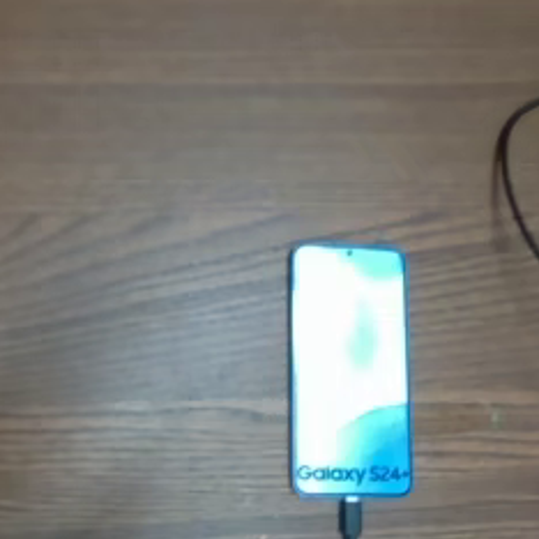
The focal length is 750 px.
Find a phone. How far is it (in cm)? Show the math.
Pixel: (351, 286)
Endpoints: (351, 245), (351, 496)
Span in pixels = 496 − 245 = 251 px
Actual span ≈ 15.7 cm
Depth = focal length × actual span / span in pixels = 750 × 15.7 / 251 = 46.9 cm
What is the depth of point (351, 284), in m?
0.478
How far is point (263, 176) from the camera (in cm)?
49.4
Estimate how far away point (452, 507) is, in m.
0.470
